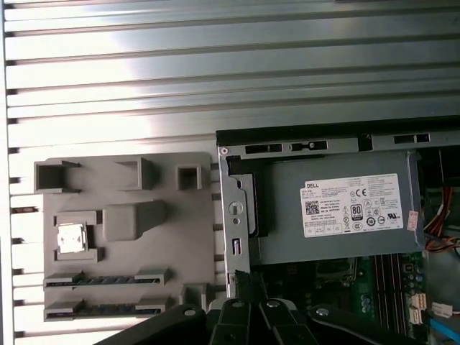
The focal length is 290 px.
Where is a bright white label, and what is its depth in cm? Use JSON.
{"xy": [352, 205], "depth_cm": 21.8}
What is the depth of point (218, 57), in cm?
38.5
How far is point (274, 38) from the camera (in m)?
0.388
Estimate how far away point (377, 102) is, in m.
0.385
